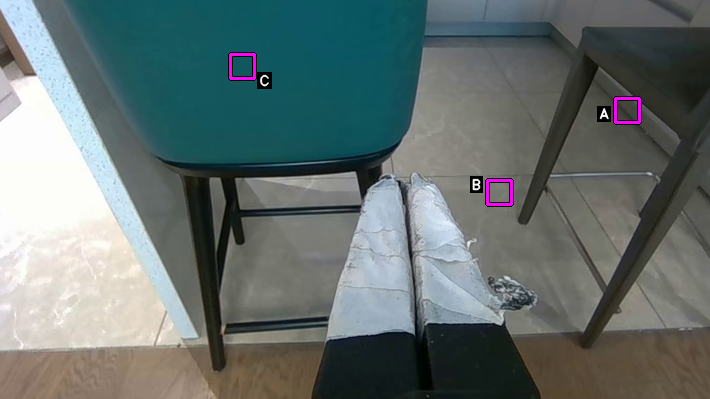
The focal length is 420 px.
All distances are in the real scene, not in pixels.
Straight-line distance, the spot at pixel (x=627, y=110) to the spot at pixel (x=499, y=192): 78.4 cm.
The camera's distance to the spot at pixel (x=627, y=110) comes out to 164.6 cm.
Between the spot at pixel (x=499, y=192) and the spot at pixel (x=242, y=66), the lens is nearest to the spot at pixel (x=242, y=66).
